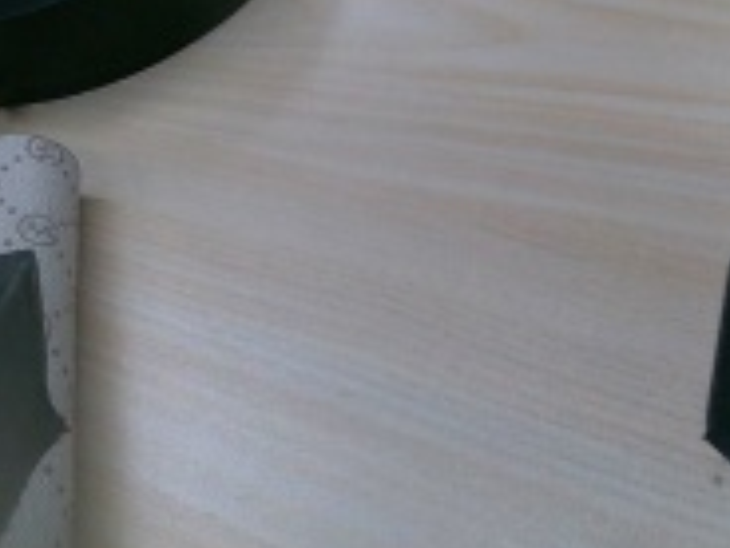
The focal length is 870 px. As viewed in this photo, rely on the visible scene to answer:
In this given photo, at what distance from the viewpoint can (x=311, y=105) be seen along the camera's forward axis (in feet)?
0.690

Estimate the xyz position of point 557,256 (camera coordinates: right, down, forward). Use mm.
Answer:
(38, -4, 175)

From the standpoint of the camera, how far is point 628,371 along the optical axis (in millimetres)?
159

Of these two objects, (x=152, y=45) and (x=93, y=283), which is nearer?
(x=93, y=283)

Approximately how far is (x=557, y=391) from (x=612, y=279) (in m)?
0.026

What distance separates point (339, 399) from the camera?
16.7cm

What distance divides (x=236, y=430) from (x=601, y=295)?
7.5 cm

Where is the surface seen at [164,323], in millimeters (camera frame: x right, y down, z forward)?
(-43, 11, 184)

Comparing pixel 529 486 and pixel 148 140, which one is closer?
pixel 529 486

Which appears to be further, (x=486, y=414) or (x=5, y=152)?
(x=5, y=152)

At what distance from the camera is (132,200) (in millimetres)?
205

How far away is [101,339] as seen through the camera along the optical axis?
18.4cm

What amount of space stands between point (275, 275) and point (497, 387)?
0.175 feet

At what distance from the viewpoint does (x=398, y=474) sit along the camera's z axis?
0.514ft

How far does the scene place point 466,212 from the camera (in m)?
0.185

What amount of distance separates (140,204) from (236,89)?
0.040m

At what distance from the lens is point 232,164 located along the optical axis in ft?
0.673

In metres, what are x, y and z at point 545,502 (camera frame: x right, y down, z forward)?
(0.030, 0.038, 0.150)

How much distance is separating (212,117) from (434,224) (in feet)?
0.224

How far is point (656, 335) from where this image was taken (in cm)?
16.2

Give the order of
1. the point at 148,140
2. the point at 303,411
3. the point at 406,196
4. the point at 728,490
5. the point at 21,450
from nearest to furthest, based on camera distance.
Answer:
the point at 21,450 < the point at 728,490 < the point at 303,411 < the point at 406,196 < the point at 148,140

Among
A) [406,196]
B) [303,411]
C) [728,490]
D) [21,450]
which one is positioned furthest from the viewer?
[406,196]

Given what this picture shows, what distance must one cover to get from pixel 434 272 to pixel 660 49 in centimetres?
7.6
